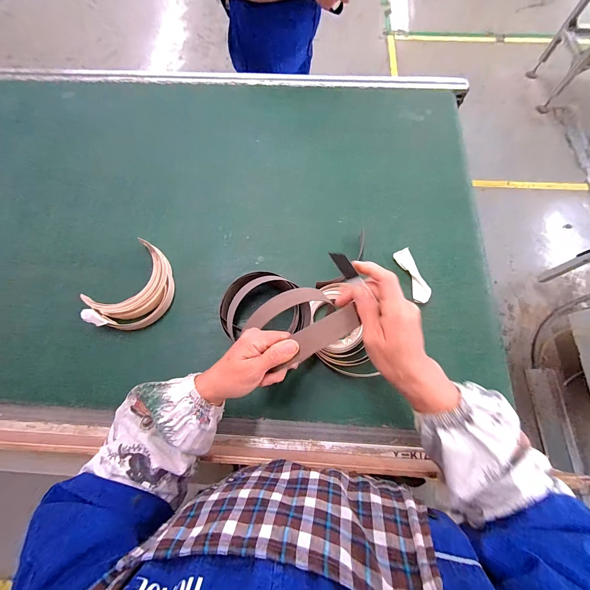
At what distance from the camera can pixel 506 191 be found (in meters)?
1.711

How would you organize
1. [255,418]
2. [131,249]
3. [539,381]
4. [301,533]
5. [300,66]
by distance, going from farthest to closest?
[539,381], [300,66], [131,249], [255,418], [301,533]

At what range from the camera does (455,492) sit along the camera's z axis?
0.262 m

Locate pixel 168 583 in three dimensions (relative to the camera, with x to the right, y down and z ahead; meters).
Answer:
(-0.092, 0.212, 0.200)

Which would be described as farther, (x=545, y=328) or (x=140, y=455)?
(x=545, y=328)

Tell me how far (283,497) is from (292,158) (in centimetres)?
64.6

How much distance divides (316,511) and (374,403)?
24.3cm

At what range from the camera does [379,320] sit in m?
0.279

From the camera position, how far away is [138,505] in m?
0.286

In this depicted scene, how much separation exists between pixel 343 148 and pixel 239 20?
57.3cm

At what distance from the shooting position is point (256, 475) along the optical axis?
0.282 meters

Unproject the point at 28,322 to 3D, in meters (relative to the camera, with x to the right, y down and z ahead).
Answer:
(-0.504, 0.052, 0.515)

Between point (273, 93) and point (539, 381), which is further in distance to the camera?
point (539, 381)

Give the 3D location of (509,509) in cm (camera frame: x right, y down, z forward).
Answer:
(19.9, 19.9, 25.3)

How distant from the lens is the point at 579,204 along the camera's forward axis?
171.4cm

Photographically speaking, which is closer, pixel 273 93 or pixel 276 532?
pixel 276 532

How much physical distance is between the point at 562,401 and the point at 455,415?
1601 millimetres

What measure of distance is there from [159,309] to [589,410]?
1867 millimetres

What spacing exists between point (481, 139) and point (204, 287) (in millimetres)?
2123

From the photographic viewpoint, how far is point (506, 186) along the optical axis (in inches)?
67.86

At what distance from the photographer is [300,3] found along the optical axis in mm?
811

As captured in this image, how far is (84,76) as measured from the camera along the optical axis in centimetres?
74.8

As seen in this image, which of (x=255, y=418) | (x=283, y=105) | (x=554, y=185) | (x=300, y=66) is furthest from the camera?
(x=554, y=185)
